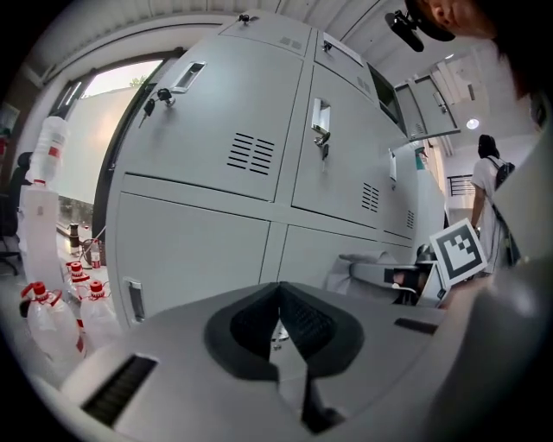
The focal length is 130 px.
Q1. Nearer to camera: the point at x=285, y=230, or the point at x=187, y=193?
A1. The point at x=187, y=193

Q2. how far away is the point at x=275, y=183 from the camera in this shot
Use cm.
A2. 20.7 centimeters

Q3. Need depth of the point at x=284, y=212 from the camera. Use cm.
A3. 21.4 centimeters

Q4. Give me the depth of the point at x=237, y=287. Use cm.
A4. 19.4 centimeters

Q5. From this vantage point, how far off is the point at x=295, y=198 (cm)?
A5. 21.9 centimeters

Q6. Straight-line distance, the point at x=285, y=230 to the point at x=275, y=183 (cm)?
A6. 8.0 centimeters

